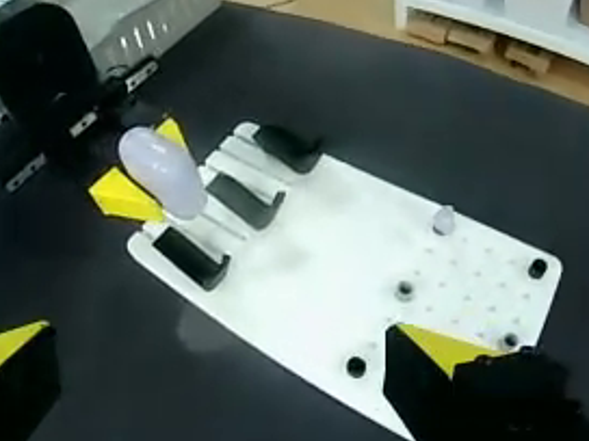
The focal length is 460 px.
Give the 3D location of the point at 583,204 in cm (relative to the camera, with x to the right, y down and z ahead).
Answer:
(24.0, -0.7, 32.4)

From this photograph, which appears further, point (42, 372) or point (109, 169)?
point (109, 169)

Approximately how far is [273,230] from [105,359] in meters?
0.16

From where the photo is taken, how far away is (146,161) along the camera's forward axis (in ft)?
0.71

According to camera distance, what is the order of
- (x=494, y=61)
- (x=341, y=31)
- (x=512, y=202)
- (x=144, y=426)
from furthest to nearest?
1. (x=494, y=61)
2. (x=341, y=31)
3. (x=512, y=202)
4. (x=144, y=426)

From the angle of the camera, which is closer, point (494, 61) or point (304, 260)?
point (304, 260)

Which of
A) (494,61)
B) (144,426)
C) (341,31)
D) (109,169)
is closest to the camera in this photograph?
(109,169)

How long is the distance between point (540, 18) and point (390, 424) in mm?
1603

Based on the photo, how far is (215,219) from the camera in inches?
13.81

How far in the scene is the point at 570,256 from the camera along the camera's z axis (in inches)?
11.91

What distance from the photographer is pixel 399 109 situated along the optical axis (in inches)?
15.94

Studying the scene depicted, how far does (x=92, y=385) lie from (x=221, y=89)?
308 millimetres

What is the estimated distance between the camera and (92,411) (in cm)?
27.9

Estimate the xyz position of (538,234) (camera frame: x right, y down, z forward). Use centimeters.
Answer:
(18.7, 1.5, 31.7)

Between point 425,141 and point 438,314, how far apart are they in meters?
0.16

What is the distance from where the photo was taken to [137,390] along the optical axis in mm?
287

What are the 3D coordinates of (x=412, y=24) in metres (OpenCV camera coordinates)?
(0.494, -0.773, 1.687)

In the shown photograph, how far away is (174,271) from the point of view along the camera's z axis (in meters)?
0.33

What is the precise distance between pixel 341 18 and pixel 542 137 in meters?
1.63

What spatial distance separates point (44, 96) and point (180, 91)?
0.708 feet

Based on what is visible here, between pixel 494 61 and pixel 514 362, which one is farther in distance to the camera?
pixel 494 61

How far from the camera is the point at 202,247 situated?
33.8cm

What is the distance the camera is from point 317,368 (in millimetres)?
280
